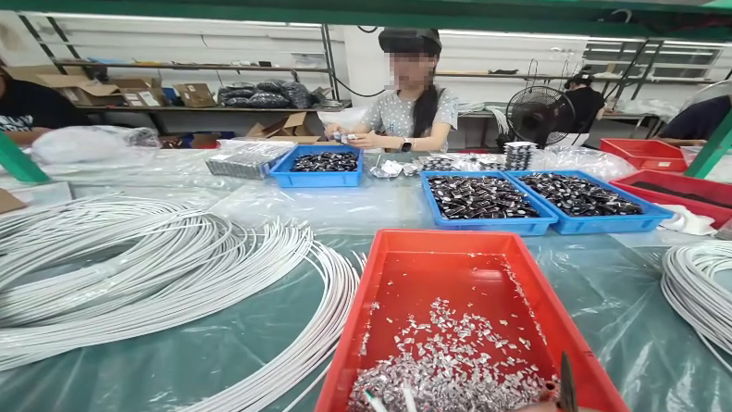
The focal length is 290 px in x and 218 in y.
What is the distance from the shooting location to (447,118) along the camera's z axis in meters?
1.114

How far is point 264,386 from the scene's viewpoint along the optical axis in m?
0.285

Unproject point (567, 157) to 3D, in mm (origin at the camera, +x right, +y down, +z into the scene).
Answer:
(635, -206, 843)

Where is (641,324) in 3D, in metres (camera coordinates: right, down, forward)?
(0.364, 0.206, 0.300)

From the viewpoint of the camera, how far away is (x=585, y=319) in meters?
0.320

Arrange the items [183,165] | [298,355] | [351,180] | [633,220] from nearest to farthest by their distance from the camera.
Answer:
[298,355]
[633,220]
[351,180]
[183,165]

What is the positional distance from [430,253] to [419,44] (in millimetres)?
948

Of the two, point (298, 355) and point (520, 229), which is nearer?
point (298, 355)

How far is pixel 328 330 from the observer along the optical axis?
1.147 ft

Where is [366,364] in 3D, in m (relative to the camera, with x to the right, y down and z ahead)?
(-0.001, 0.229, 0.296)

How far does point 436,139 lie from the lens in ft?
3.604

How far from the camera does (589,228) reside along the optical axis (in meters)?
0.528

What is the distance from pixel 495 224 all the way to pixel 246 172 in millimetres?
744

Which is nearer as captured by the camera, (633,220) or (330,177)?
(633,220)

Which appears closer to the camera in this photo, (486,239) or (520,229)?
(486,239)

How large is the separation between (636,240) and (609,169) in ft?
1.090

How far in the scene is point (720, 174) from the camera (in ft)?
2.494

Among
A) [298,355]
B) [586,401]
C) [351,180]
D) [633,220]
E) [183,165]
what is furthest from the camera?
[183,165]

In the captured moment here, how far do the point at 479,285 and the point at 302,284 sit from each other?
275 millimetres

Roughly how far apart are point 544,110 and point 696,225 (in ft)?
3.943

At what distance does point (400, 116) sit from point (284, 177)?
0.593 m

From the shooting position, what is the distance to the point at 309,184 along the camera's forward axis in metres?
0.879

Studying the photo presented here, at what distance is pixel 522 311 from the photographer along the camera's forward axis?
346 millimetres
